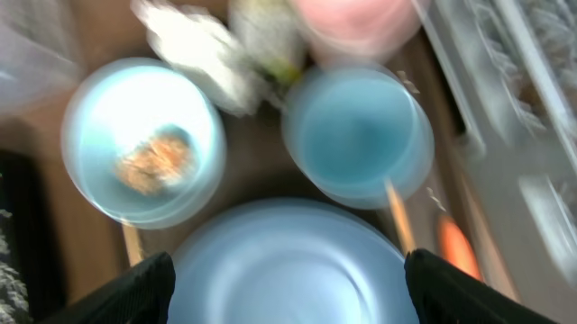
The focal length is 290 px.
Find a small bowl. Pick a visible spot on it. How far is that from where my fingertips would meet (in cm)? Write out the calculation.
Where the fingertips would meet: pixel (287, 266), depth ≈ 9.5 cm
Small bowl: pixel (137, 100), depth ≈ 23.4 cm
Ahead = object depth − fingertip depth = 23.4 − 9.5 = 13.9 cm
Right of the fingertips ≈ -12.2 cm
Down from the fingertips ≈ -8.4 cm
Distance = √(ahead² + right² + down²) = √(13.9² + (-12.2)² + (-8.4)²) = 20.3 cm
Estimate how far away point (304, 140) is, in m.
0.174
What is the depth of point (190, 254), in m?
0.260
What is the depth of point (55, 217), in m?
0.274
